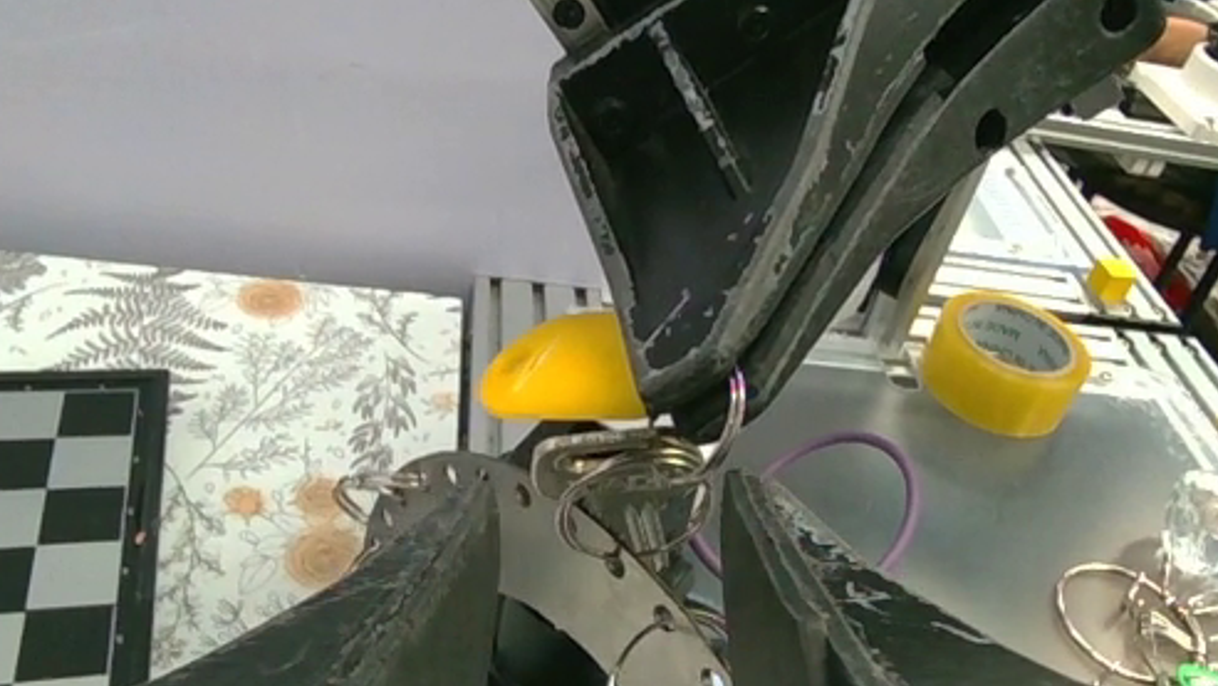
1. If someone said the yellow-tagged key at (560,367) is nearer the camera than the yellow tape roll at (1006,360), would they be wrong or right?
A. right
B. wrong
A
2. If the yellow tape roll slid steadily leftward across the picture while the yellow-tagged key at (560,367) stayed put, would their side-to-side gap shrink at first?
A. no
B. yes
B
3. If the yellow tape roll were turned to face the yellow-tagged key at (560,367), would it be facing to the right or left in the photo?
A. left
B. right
A
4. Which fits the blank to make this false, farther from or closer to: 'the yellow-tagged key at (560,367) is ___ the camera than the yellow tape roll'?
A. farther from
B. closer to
A
